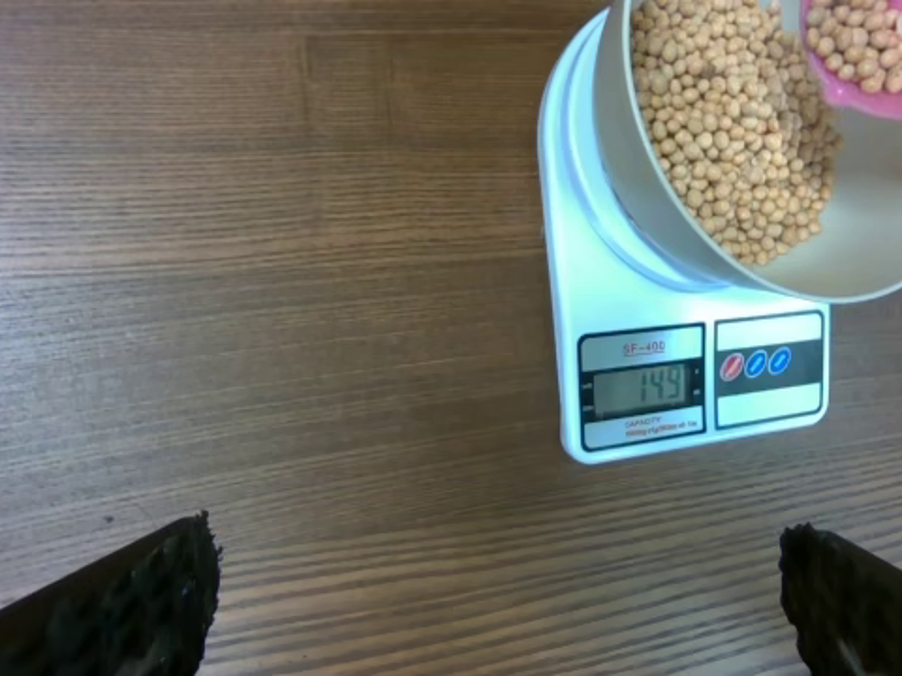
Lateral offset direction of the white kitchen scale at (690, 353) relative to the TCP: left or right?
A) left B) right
B) right
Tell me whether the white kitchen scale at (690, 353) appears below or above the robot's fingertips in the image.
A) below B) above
B) above
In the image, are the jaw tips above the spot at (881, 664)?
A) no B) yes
B) yes
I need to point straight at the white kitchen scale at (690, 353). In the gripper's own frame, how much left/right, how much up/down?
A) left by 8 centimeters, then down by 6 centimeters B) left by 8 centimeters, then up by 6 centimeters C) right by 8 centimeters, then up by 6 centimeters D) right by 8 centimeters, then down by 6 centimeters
D) right by 8 centimeters, then down by 6 centimeters
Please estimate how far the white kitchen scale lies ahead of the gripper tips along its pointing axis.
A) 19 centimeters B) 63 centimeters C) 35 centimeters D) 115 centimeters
A) 19 centimeters
